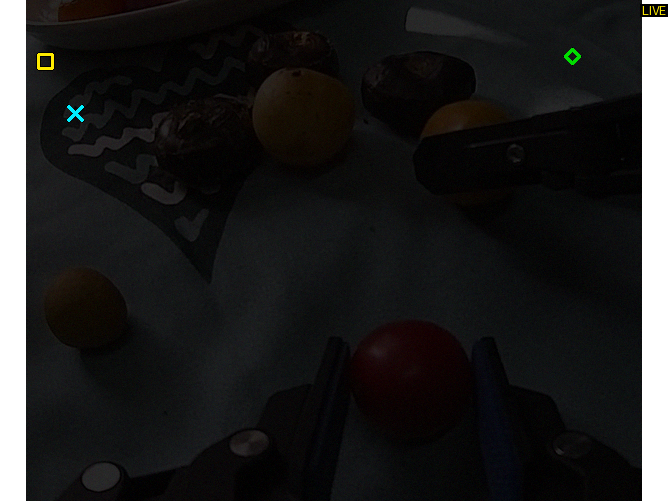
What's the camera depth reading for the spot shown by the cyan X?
22.5 centimeters.
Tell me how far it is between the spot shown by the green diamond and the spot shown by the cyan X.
26.2 centimeters.
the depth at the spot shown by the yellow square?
25.8 centimeters.
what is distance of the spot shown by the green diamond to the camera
22.7 centimeters.
